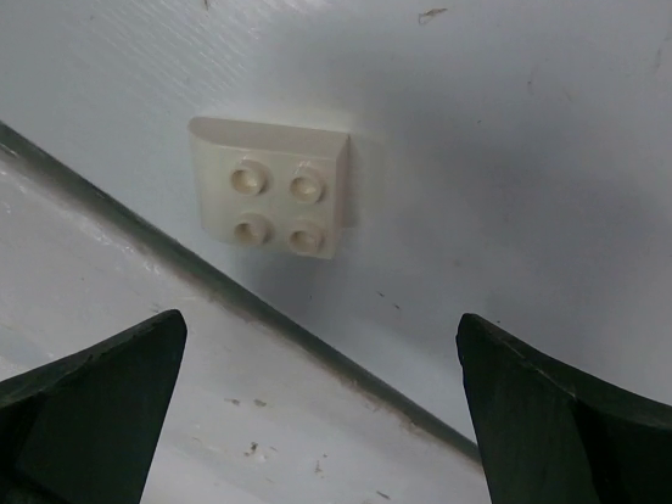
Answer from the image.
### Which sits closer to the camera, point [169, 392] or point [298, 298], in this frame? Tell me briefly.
Looks like point [169, 392].

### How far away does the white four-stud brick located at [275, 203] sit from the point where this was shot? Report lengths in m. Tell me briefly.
Roughly 0.142 meters.

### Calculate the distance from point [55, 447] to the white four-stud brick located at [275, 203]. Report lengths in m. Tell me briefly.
It's about 0.083 meters.

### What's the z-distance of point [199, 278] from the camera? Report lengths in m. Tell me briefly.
Its depth is about 0.178 meters.

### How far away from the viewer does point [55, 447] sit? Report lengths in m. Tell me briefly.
Approximately 0.083 meters.

